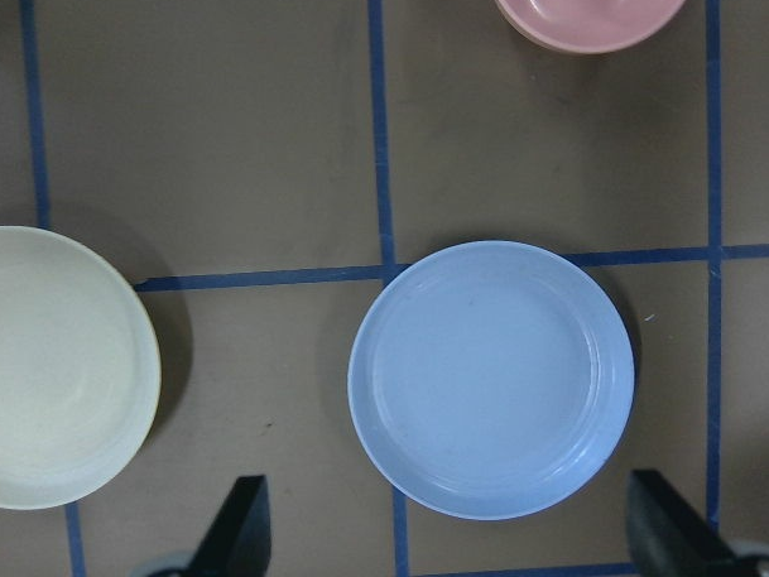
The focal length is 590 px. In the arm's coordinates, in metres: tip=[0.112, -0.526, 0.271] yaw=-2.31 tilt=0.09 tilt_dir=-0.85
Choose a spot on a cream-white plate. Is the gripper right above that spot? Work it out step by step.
Cream-white plate: pixel (63, 370)
Where the gripper would land: (415, 345)
Gap right in the picture ≈ -0.255 m
Gap up in the picture ≈ -0.014 m
Picture right, in the arm's axes = (cos(yaw), sin(yaw)) = (cos(-2.31), sin(-2.31)) = (-0.674, -0.739)
Picture up, in the arm's axes = (-sin(yaw), cos(yaw)) = (0.739, -0.674)
Move = gap right × picture right + gap up × picture up = -0.255 × (-0.674, -0.739) + (-0.014) × (0.739, -0.674) = (0.162, 0.198) m
New position = tip + move = (0.112, -0.526) + (0.162, 0.198) = (0.274, -0.328) m
Distance to move = √(0.162² + 0.198²) = 0.256 m
Lined up (within 0.02 m)? 0.256 ≥ 0.02, so no
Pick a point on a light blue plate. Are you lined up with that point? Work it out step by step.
Light blue plate: pixel (489, 378)
Where the gripper would land: (415, 345)
Gap right in the picture ≈ 0.055 m
Gap up in the picture ≈ -0.026 m
Picture right, in the arm's axes = (cos(yaw), sin(yaw)) = (cos(-2.31), sin(-2.31)) = (-0.674, -0.739)
Picture up, in the arm's axes = (-sin(yaw), cos(yaw)) = (0.739, -0.674)
Move = gap right × picture right + gap up × picture up = 0.055 × (-0.674, -0.739) + (-0.026) × (0.739, -0.674) = (-0.056, -0.023) m
New position = tip + move = (0.112, -0.526) + (-0.056, -0.023) = (0.056, -0.549) m
Distance to move = √((-0.056)² + (-0.023)²) = 0.061 m
Lined up (within 0.02 m)? 0.061 ≥ 0.02, so no
